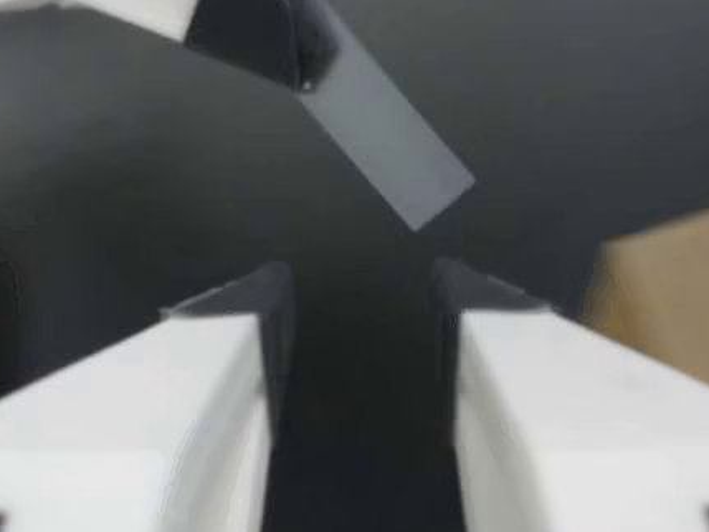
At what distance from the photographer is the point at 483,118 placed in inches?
17.49

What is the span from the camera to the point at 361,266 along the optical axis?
0.421m

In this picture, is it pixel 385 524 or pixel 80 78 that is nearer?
pixel 385 524

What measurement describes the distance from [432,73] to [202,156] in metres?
0.105

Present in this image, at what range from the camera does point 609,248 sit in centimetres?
41.5

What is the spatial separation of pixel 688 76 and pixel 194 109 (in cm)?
21.0

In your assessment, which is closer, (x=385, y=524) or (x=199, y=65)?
(x=385, y=524)

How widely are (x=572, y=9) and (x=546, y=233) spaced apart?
0.109 meters

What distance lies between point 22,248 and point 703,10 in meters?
0.306

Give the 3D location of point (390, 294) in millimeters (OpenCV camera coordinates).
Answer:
(14, 11, 415)

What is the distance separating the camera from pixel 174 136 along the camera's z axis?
456 millimetres

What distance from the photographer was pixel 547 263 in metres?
0.414

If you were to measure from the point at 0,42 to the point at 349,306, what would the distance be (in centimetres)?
21.0

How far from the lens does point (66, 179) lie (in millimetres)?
452

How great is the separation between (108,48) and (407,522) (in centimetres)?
25.1

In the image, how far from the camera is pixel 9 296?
0.432m

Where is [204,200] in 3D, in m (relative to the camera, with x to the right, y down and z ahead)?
(-0.063, -0.027, 0.442)

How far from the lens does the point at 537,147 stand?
1.431 feet

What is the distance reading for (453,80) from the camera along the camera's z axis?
453 millimetres

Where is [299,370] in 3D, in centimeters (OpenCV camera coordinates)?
(-2.1, 4.1, 40.6)
